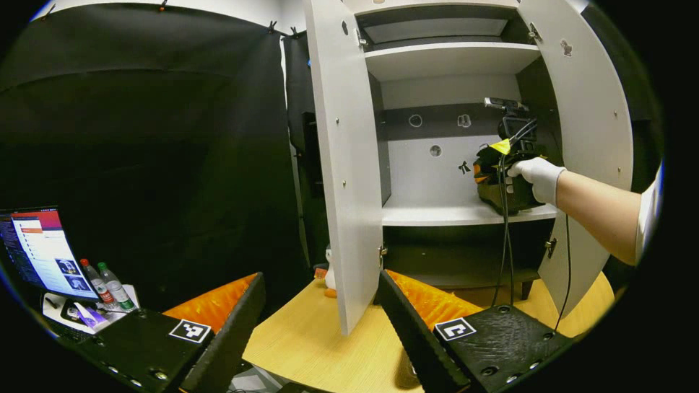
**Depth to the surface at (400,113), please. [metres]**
Close to 0.679 m.

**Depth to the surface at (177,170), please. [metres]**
Close to 0.630 m.

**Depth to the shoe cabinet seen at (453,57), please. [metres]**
Close to 0.424 m.

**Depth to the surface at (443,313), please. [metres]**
Close to 0.096 m.

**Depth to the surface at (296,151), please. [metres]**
Close to 1.106 m.

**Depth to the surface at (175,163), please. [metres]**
Close to 0.619 m.

